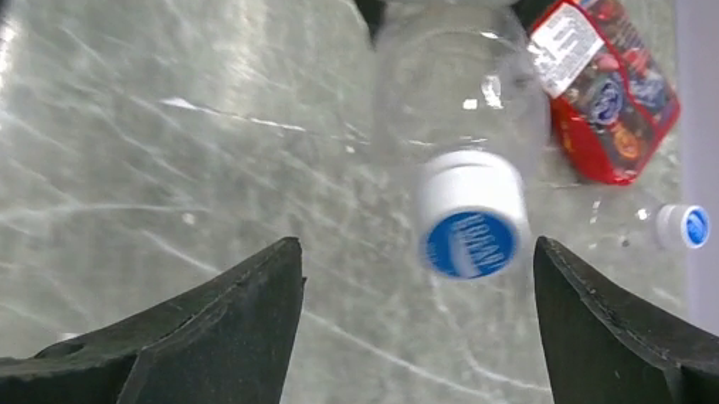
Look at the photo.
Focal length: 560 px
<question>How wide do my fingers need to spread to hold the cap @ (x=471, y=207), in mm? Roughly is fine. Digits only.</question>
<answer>27</answer>
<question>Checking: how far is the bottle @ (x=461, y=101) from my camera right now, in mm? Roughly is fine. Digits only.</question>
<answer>160</answer>
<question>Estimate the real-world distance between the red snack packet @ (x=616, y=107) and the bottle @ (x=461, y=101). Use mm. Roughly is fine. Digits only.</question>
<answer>468</answer>
